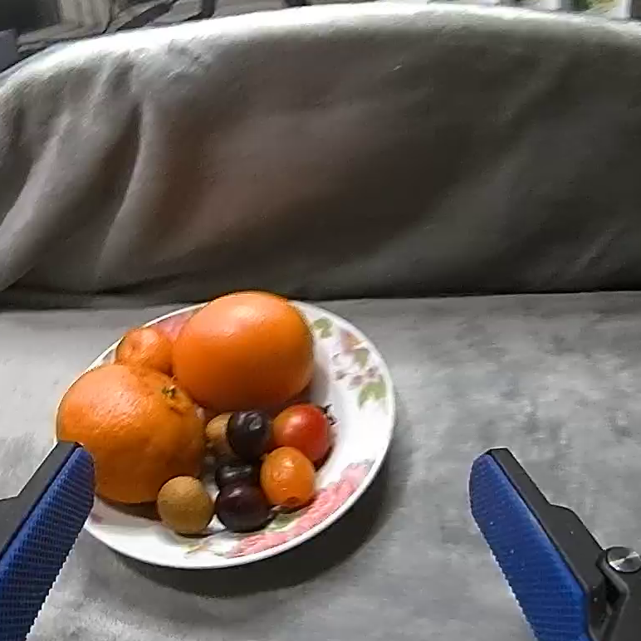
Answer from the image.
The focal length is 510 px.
Operator: Viewing this photo upside down, on which side of the orange cherry tomato at pixel (286, 477) does the brown longan appear: right or left?
(1) right (2) left
Robot: 1
Operator: Consider two statements: the orange cherry tomato at pixel (286, 477) is to the right of the brown longan, and the orange cherry tomato at pixel (286, 477) is to the left of the brown longan. Which statement holds, the first claim or the second claim?
(1) the second claim (2) the first claim
Robot: 2
